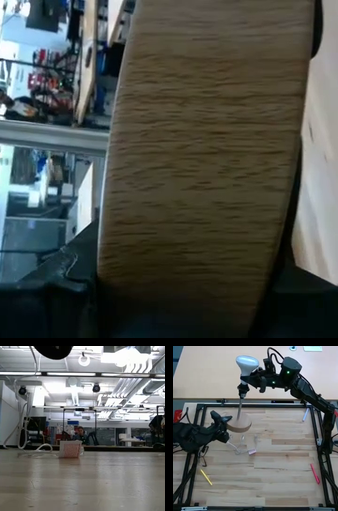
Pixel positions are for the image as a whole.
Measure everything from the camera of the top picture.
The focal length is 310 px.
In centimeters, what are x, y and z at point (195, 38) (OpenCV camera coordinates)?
(0.6, -2.8, 6.7)

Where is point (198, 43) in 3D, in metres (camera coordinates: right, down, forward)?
(0.006, -0.027, 0.067)

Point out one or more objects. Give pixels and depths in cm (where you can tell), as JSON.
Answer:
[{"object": "disc", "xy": [204, 141], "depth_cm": 6.4}, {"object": "stem", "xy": [6, 132]}]

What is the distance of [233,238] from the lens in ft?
0.210

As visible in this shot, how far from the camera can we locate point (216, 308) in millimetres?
66

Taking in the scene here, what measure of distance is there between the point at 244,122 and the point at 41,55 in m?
4.126

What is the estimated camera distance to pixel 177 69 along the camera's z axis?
2.57 inches

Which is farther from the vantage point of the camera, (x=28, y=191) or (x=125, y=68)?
(x=28, y=191)

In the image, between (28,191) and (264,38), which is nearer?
(264,38)

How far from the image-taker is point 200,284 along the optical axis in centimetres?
6.5

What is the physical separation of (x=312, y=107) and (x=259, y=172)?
21.82 inches

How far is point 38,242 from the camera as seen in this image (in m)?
3.578

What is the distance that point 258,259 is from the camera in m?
0.064

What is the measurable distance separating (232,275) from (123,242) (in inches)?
0.92

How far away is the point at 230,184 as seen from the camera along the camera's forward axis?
0.210ft

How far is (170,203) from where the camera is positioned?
6.3 centimetres
